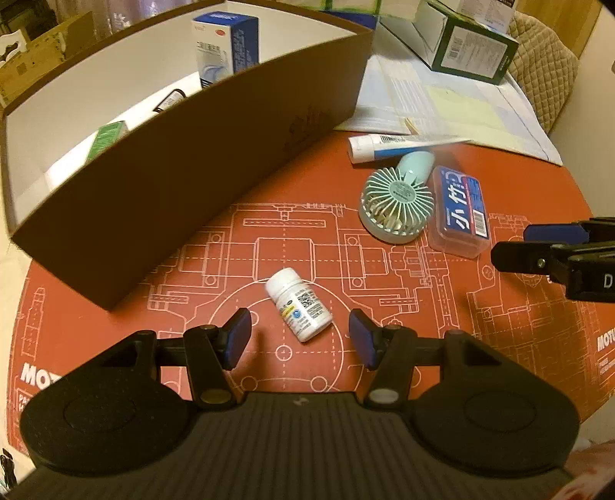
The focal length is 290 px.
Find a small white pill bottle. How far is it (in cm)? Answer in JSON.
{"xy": [302, 309], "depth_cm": 18.1}
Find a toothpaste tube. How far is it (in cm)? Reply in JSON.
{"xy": [372, 146], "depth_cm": 26.6}
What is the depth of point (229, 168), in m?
0.21
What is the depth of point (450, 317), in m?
0.21
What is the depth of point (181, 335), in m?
0.19
